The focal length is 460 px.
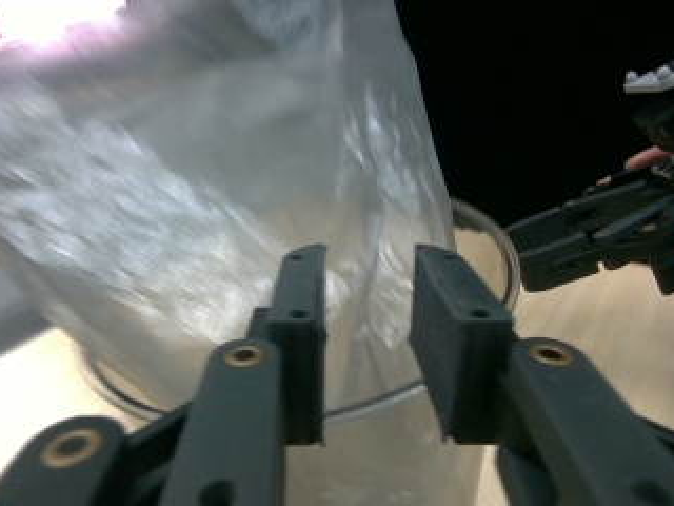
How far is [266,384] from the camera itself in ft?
0.208

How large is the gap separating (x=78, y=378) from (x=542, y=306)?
40.3 cm

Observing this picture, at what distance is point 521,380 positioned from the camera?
6.7 cm

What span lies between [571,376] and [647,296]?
1.323 feet

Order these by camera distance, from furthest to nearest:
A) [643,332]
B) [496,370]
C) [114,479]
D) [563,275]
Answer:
[643,332]
[563,275]
[496,370]
[114,479]

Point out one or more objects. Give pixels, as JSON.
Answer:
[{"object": "bag", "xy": [194, 180]}]

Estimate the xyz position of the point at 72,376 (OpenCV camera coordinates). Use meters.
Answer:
(-0.225, 0.105, 0.384)

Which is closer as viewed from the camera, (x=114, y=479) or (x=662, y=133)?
(x=114, y=479)

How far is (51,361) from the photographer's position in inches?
15.96

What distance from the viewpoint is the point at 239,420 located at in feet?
0.186

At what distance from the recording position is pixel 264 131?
0.184m

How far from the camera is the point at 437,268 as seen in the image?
9.5 centimetres

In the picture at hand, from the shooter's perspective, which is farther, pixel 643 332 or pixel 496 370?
pixel 643 332

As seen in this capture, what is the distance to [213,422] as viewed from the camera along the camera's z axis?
0.056 metres

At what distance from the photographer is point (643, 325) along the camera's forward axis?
36.2cm

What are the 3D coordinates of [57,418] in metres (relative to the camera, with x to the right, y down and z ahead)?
(-0.212, 0.126, 0.342)

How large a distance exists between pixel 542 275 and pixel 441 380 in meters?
0.193
